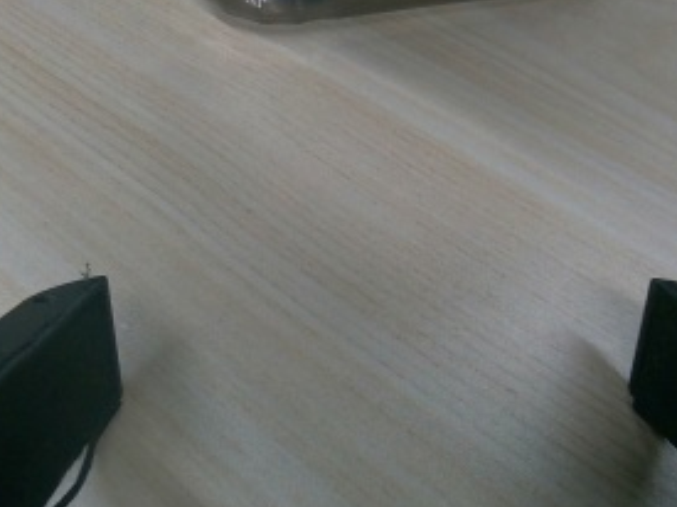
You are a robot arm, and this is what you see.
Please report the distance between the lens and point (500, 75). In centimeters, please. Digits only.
13.4

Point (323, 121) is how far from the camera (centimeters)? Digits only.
12.6

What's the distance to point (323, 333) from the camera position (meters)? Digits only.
0.102

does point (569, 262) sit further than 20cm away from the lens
no

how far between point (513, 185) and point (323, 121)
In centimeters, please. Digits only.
4.5

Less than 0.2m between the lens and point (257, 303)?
yes

